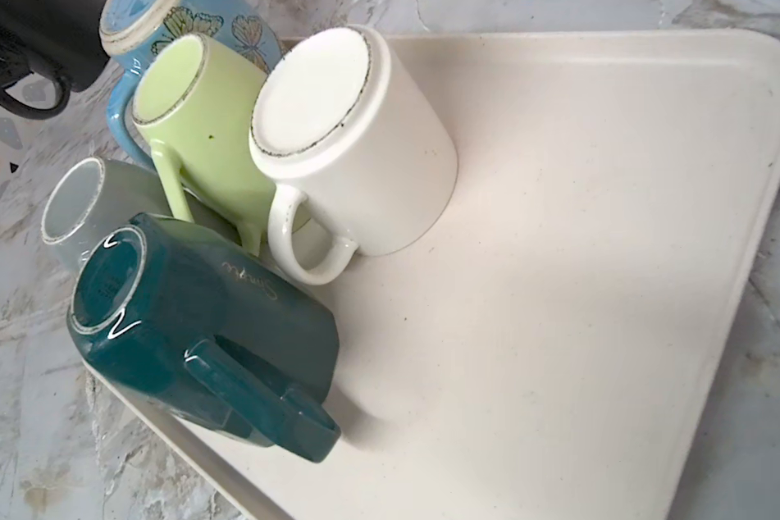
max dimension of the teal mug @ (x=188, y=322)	12.5 centimeters
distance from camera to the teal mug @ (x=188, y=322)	22.1 centimeters
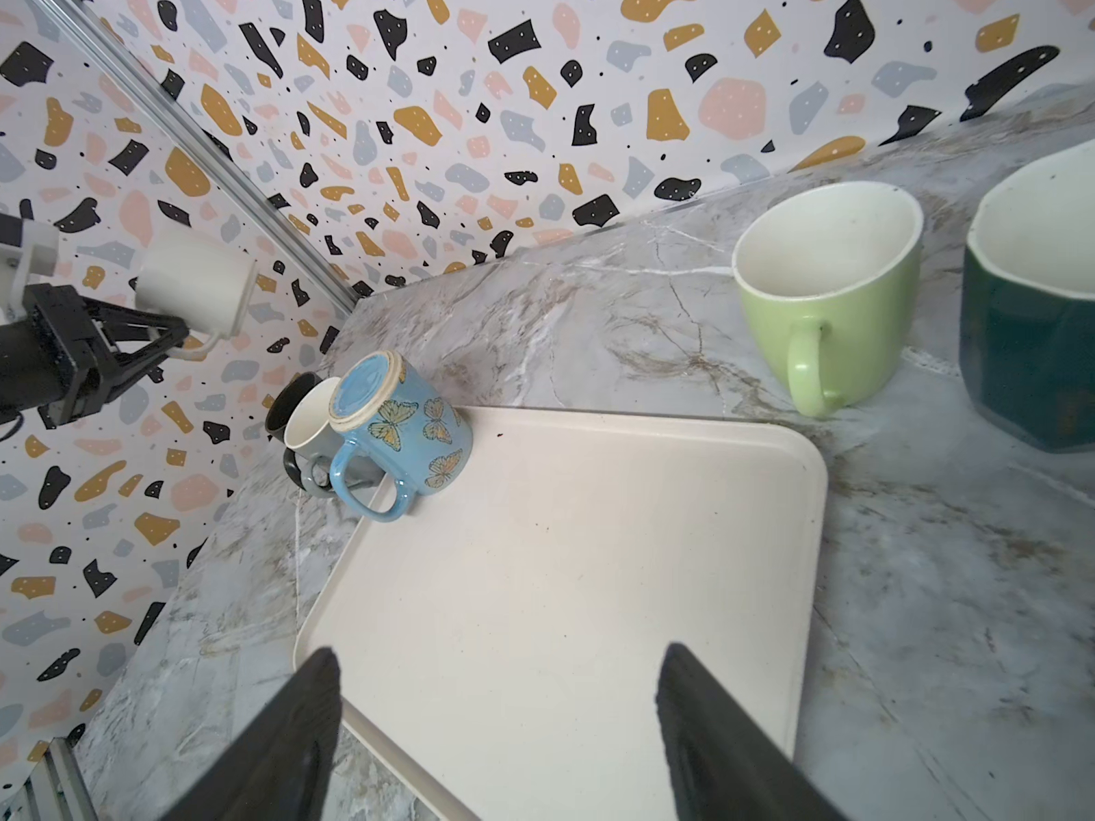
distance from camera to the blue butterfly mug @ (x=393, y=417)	38.3 centimeters
